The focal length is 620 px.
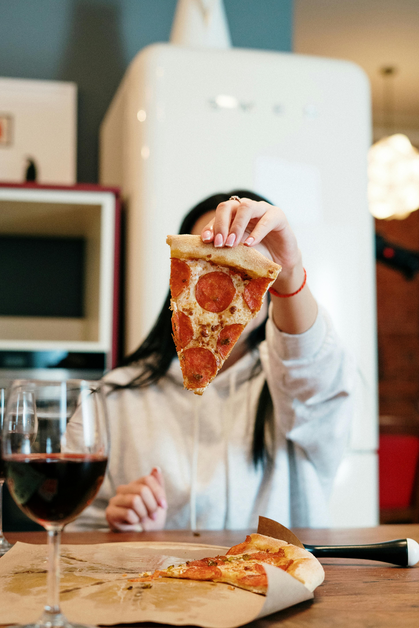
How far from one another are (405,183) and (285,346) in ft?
9.50

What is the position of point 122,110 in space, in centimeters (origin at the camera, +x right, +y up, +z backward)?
(-30, 70, -213)

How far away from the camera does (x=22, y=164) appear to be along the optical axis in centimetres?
239

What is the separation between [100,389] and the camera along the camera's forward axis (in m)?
0.53

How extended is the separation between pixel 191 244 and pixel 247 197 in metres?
0.65

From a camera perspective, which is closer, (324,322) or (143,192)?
(324,322)

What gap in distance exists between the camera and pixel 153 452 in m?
1.40

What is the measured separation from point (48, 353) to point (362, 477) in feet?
3.45

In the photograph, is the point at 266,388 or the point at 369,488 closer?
the point at 266,388

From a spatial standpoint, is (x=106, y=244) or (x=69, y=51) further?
(x=69, y=51)

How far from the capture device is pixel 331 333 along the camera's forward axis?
1154mm

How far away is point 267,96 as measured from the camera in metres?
2.01

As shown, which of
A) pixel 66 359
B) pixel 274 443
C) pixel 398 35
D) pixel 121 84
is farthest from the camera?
pixel 398 35

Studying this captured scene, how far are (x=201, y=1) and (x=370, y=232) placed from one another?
99 cm

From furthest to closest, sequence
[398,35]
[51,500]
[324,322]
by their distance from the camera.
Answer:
1. [398,35]
2. [324,322]
3. [51,500]

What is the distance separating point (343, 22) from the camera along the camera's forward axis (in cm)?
399

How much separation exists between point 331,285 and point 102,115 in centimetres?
119

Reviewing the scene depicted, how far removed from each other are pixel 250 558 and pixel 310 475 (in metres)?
0.69

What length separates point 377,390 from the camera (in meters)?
4.91

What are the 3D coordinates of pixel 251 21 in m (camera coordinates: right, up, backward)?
(0.18, 1.23, -2.60)

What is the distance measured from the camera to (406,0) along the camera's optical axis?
12.1ft

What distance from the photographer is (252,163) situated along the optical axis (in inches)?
78.3

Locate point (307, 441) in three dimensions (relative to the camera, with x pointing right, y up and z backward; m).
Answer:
(0.21, -0.27, -1.31)
